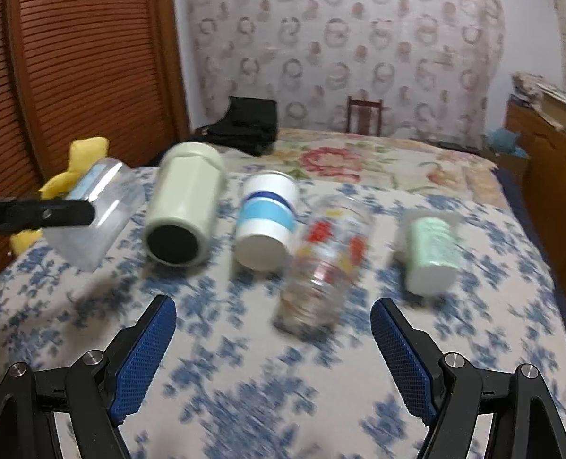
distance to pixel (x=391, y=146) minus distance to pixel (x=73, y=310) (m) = 1.001
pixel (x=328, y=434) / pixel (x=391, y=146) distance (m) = 1.287
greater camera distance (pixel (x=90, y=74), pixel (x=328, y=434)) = pixel (x=90, y=74)
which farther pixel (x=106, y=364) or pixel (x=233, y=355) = pixel (x=233, y=355)
